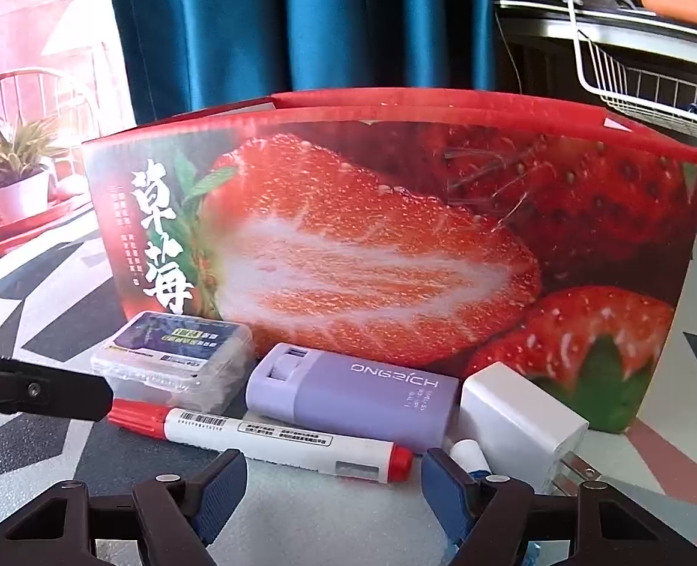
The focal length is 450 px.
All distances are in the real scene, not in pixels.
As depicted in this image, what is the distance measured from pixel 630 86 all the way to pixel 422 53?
0.328m

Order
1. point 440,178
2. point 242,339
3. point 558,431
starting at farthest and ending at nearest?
point 242,339 → point 440,178 → point 558,431

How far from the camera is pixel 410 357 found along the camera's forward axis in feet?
0.645

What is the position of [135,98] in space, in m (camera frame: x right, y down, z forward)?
(-0.300, -0.279, 0.559)

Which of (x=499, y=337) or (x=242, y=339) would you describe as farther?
(x=242, y=339)

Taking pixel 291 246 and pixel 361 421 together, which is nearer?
pixel 361 421

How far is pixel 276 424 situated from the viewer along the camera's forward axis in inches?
7.49

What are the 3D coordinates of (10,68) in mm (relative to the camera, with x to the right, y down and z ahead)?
(-683, -485, 656)

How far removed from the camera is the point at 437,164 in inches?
6.14

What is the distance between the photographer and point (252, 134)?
17.8 cm

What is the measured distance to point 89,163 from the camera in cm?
22.2

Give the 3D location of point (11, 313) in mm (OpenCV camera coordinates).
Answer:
(-302, 14, 320)

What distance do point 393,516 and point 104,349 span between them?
0.555ft

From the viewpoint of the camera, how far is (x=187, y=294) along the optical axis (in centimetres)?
23.5

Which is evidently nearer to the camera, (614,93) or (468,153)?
(468,153)

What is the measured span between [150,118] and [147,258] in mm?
465

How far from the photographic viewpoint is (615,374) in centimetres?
16.1

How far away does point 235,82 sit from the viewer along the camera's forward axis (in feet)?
1.715

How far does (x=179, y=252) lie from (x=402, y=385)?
13.2 centimetres

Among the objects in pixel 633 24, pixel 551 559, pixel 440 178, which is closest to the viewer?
pixel 551 559

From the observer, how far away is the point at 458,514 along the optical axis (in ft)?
0.286

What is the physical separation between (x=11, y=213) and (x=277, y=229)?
2.952 feet
